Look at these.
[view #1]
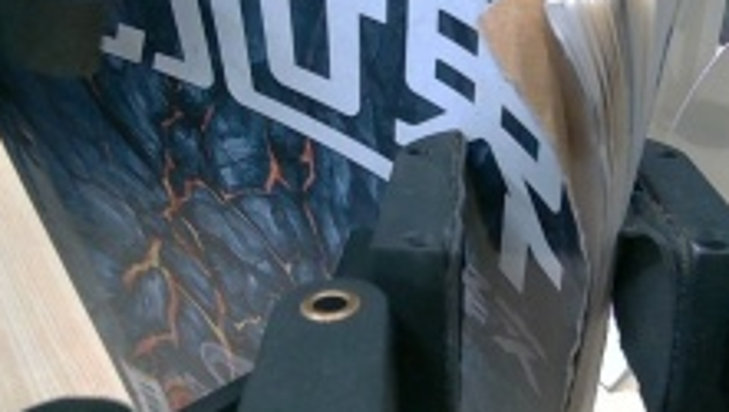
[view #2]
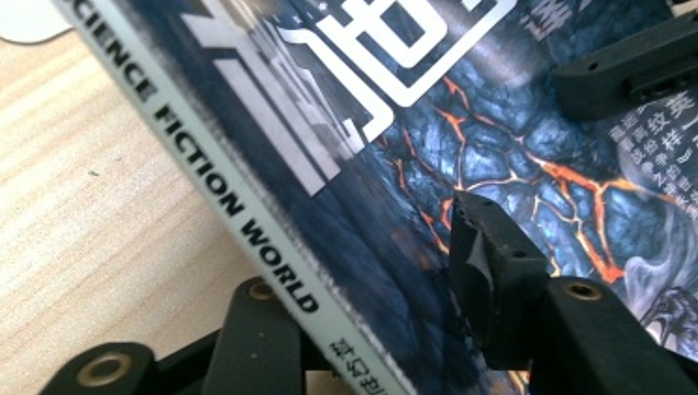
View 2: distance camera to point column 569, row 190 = 0.13 m
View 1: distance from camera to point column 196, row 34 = 0.13 m
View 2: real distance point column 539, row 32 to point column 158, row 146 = 0.13 m
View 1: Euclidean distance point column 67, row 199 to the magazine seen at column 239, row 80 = 0.11 m
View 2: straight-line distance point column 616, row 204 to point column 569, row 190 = 0.02 m
